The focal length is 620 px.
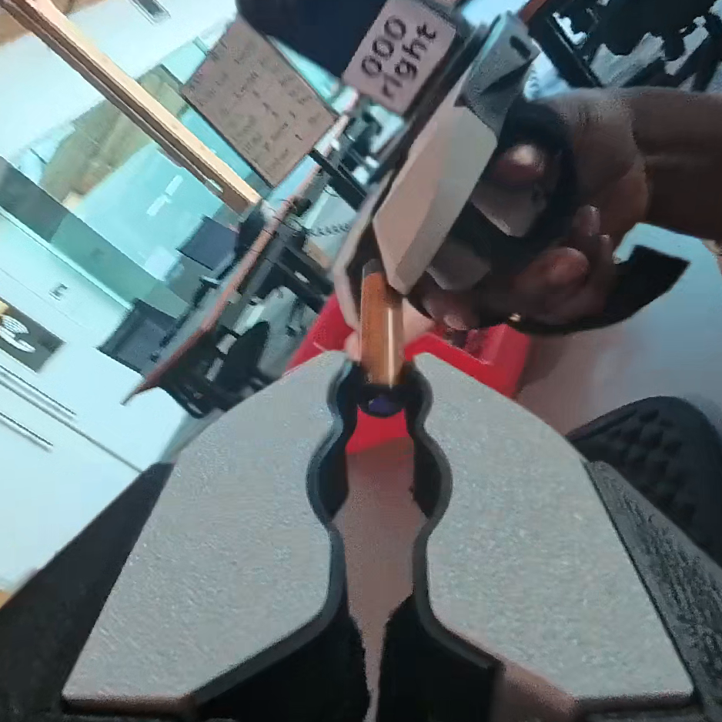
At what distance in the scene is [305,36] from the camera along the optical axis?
248mm

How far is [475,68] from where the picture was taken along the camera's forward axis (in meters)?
0.176

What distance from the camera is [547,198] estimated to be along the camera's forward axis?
7.71 inches

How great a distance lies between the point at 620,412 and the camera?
0.374 meters

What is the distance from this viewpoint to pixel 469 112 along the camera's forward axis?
16.8 cm

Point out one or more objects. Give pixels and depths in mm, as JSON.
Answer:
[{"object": "short copper-coloured cylinder", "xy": [382, 326], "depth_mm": 143}]

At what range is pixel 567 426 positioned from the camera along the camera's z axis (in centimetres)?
43.5
